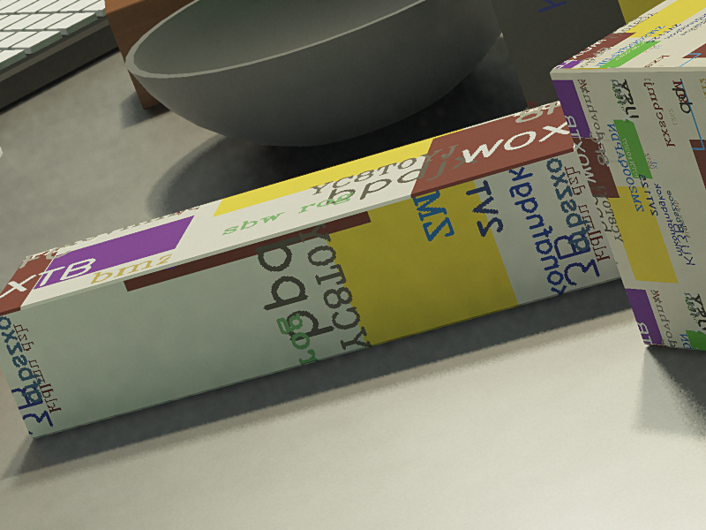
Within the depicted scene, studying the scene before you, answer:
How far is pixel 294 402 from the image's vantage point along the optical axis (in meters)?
0.788

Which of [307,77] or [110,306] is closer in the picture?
[110,306]

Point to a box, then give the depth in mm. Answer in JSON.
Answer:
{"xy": [303, 271], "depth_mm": 800}

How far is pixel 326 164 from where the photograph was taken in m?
0.985

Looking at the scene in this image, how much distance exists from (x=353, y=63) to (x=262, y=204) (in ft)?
0.460

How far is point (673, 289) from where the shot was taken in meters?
0.717

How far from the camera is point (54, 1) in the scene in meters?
1.311

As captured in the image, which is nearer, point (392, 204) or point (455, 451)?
point (455, 451)

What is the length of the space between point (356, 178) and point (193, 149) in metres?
0.251

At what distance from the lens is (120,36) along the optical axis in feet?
3.716

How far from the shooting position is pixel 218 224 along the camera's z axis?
82.5 centimetres

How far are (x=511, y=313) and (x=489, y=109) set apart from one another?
196 mm

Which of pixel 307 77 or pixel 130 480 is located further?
pixel 307 77

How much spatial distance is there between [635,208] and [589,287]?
0.079m

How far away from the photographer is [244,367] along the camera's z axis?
81.4cm

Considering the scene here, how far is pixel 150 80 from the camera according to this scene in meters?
0.992

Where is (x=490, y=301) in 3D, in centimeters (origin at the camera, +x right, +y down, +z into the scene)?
(3.7, 1.0, 79.5)

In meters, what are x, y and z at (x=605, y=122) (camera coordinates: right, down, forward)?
(0.060, -0.034, 0.707)
